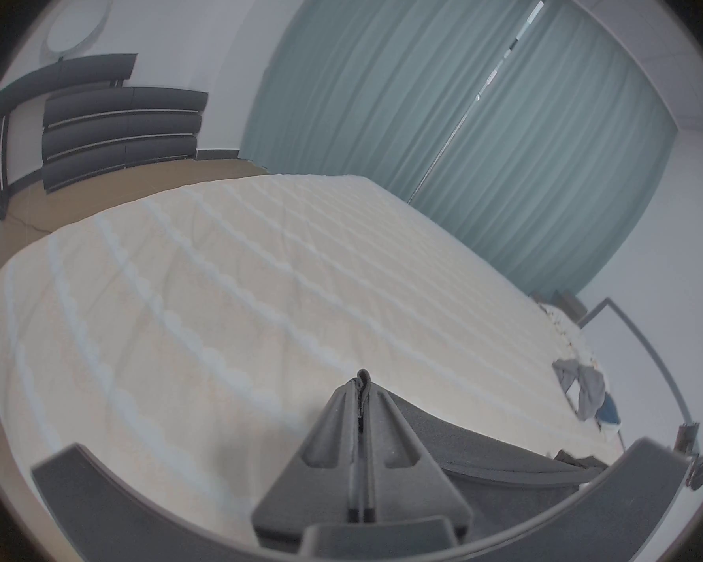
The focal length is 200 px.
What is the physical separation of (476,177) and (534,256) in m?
0.78

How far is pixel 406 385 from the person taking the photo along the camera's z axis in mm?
221

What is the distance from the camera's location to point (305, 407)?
0.16 metres

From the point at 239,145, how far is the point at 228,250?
2.15 meters

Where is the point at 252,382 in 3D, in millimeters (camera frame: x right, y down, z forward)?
(-84, 85, 152)

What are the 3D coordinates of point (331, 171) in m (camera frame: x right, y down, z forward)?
(-0.165, -0.873, 1.516)

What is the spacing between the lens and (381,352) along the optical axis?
24.4 centimetres

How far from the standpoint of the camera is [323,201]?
536mm

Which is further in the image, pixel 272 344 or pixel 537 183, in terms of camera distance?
pixel 537 183

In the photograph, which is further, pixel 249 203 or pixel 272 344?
pixel 249 203

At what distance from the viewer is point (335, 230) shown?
435 mm

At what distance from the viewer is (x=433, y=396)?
0.22 metres

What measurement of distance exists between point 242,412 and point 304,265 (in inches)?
8.37

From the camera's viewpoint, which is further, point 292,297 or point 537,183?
point 537,183

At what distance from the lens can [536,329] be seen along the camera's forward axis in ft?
2.22

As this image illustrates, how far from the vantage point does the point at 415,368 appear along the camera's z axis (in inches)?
9.72

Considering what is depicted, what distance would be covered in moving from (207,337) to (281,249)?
17.9 cm

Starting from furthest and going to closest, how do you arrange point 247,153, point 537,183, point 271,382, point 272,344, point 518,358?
point 247,153 > point 537,183 > point 518,358 > point 272,344 > point 271,382

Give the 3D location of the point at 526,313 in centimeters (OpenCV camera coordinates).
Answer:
(82.6, 15.3, 77.2)

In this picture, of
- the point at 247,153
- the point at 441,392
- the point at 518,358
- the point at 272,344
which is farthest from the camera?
the point at 247,153

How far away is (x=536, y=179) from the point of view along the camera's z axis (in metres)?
1.02

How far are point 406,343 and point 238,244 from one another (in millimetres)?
277

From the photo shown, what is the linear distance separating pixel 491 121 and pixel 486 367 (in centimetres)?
155.2
